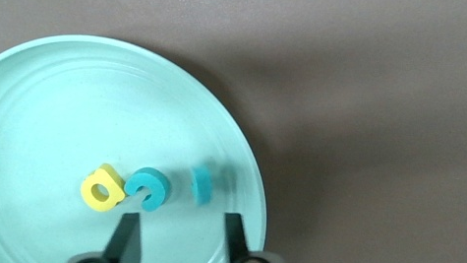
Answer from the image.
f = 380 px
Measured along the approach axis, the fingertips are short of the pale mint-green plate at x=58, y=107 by 6.4 centimeters.
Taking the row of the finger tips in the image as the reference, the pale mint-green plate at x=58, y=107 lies above it.
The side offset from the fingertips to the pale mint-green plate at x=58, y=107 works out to 7.6 centimeters left.
